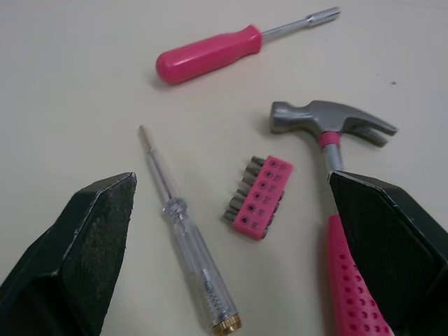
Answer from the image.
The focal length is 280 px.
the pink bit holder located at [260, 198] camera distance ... 15.5 cm
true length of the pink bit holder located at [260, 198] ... 5.0 cm
